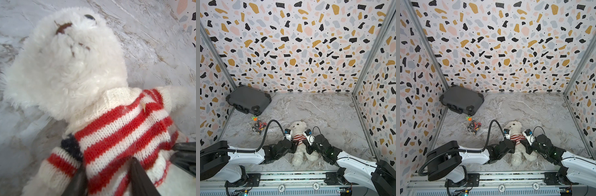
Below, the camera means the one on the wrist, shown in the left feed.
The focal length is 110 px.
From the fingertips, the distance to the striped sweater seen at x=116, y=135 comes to 2.9 centimeters.
